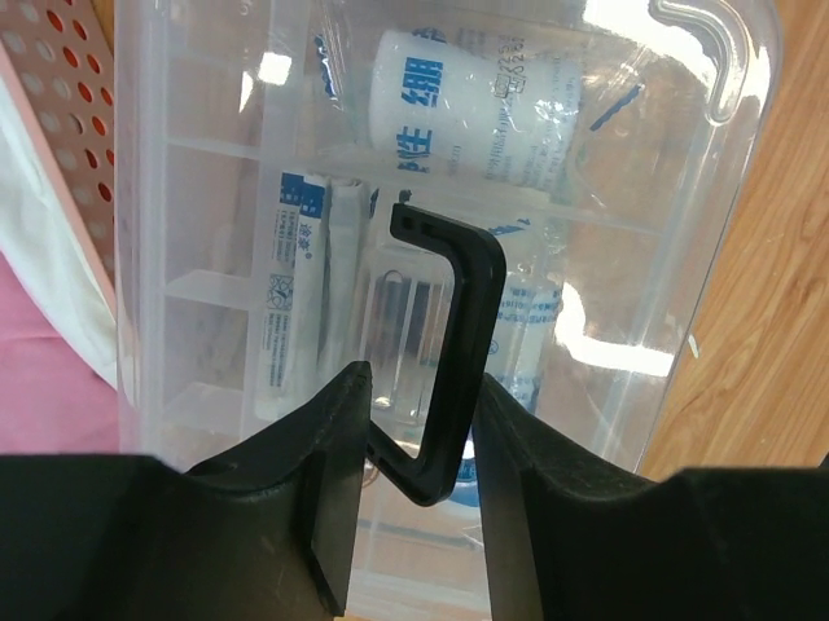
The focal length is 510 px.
Is the dark looped handle less than 0.7 inches away from the gripper tips or not?
No.

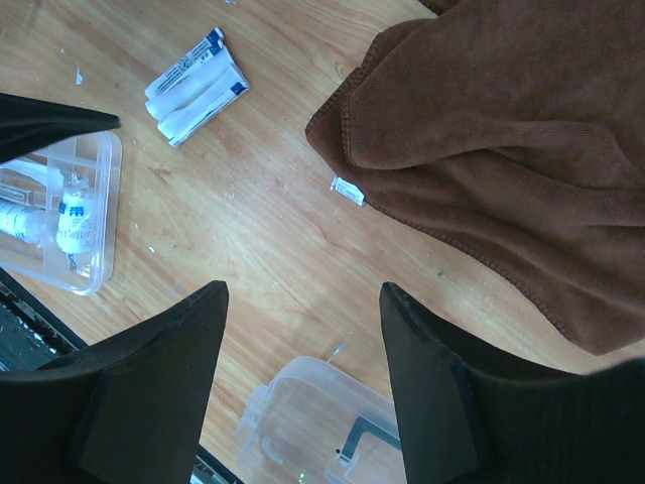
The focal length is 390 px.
Is the white bottle at pixel [23, 222] less than 8 inches away from the gripper tips or not?
No.

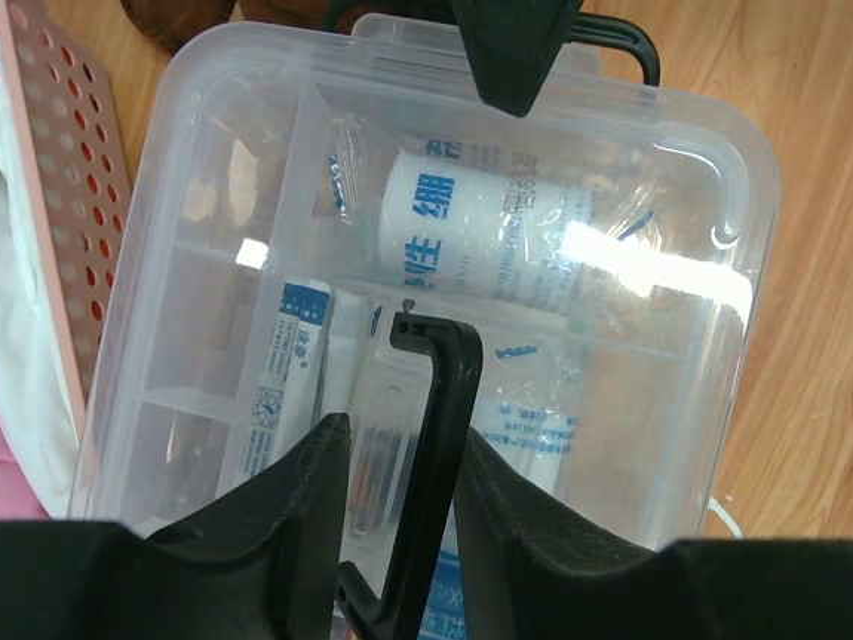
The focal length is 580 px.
Is the dark looped handle at pixel [384, 624] less than 3.9 inches away from the gripper tips or not?
Yes.

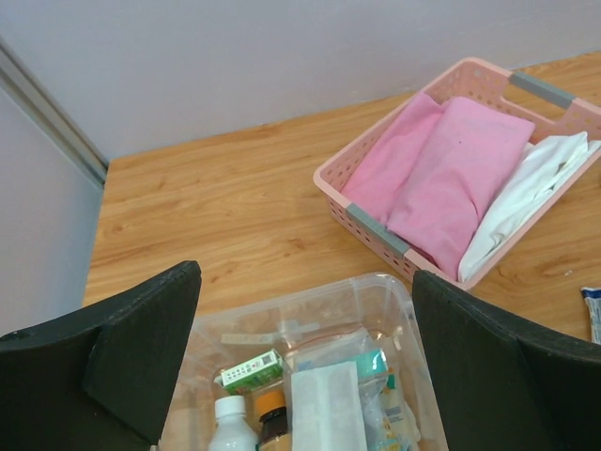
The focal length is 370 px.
Is the white bottle at pixel [235, 434] less than 6.1 inches away from the gripper tips or not?
No.

